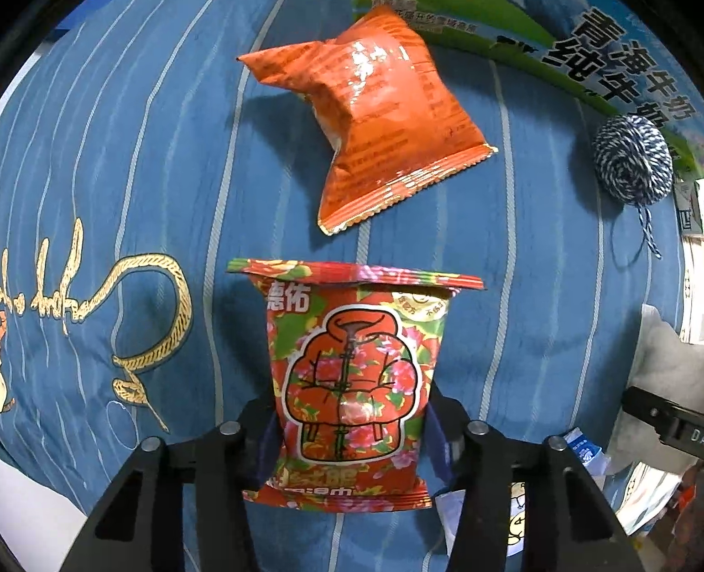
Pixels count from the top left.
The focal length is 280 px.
is the spot at (394,386) more distant from the lens than the spot at (305,218)
Write 1 for yes and 0 for no. Answer: 0
